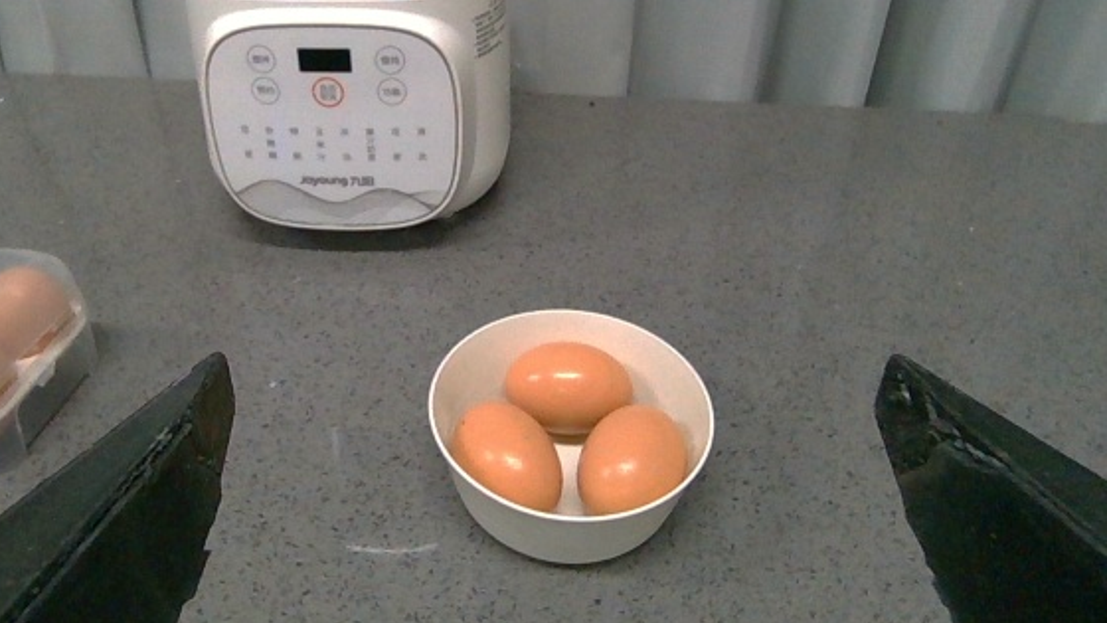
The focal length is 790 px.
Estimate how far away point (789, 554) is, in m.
0.32
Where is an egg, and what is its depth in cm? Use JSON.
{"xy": [499, 445], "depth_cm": 31.5}
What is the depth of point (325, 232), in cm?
52.3
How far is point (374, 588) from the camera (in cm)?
30.7
